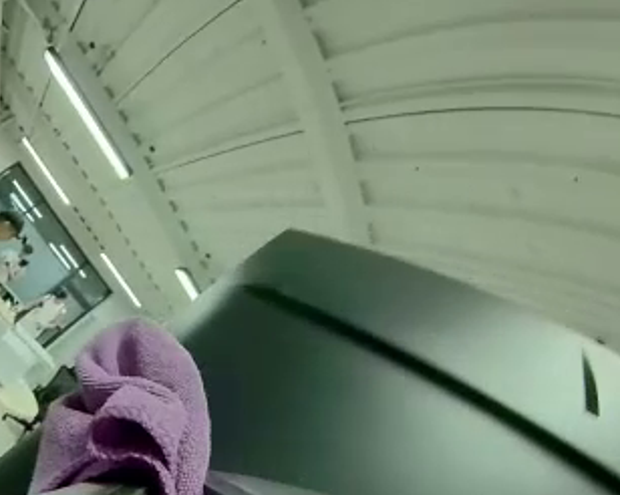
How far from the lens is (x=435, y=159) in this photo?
4.694 ft

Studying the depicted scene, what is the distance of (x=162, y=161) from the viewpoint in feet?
8.459

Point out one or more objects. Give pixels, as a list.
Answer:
- large black screen (482, 383)

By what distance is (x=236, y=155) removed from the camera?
2069 millimetres

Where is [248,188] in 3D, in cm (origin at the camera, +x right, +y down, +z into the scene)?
(-41.5, -43.0, 219.4)

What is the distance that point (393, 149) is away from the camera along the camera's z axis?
1.510 meters

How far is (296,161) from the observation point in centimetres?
185.3

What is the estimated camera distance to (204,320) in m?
0.198

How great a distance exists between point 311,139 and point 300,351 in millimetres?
1390

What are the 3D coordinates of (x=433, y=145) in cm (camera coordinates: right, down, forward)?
(54.2, -43.4, 139.7)

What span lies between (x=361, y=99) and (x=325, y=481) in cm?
155.3

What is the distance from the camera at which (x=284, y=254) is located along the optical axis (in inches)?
10.91

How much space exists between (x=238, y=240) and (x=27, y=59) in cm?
342.8

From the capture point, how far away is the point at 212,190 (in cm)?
243.6

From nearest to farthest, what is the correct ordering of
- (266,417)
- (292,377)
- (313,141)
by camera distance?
(266,417) → (292,377) → (313,141)

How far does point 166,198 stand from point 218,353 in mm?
3123

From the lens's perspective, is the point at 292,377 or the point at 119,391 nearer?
the point at 119,391

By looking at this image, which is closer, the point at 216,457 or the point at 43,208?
the point at 216,457
